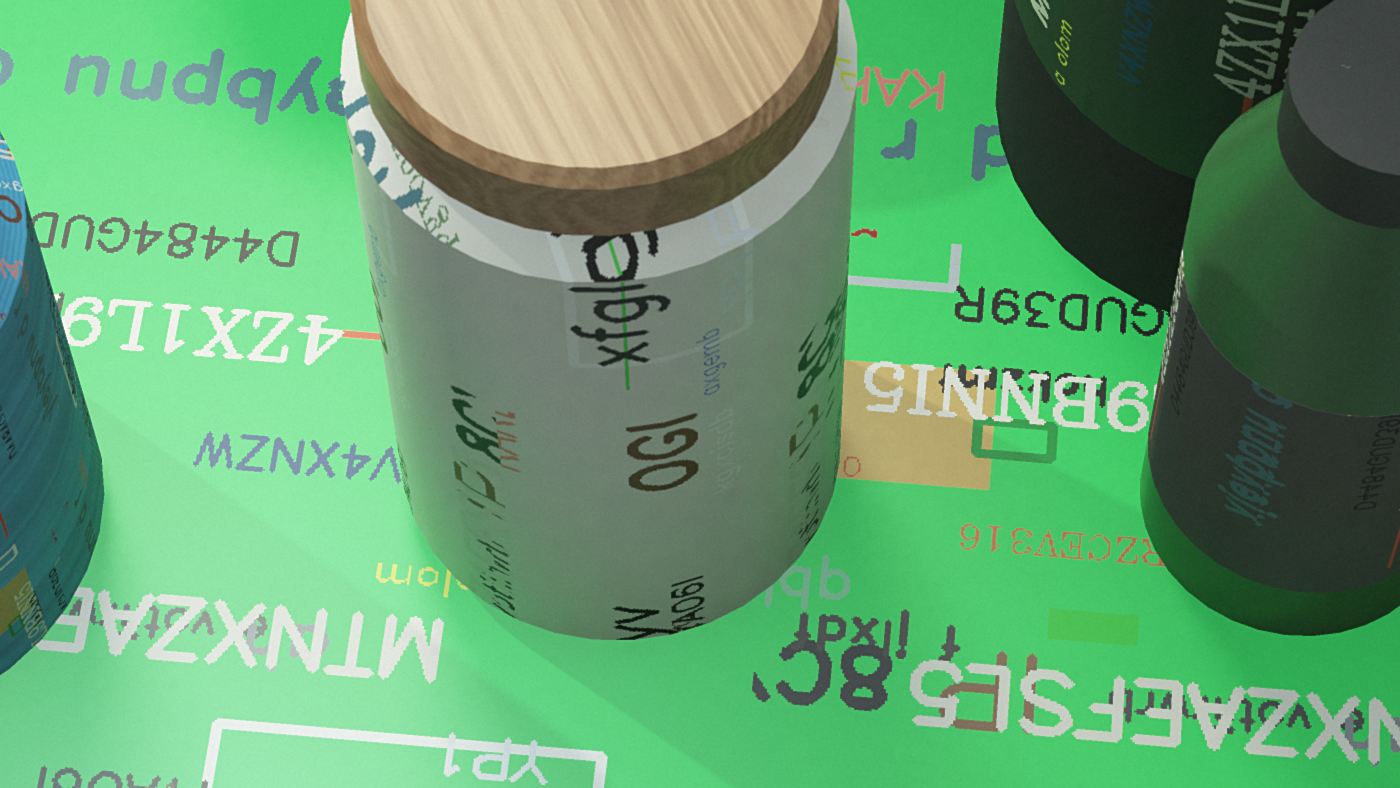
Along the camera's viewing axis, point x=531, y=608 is 0.60 m out.
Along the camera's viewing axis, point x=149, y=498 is 0.62 m out.
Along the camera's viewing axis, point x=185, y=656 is 0.61 m out.
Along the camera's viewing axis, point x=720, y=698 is 0.60 m out.
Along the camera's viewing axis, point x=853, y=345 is 0.63 m out.
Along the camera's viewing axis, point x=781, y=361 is 0.55 m out.
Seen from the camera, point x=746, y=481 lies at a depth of 0.57 m.
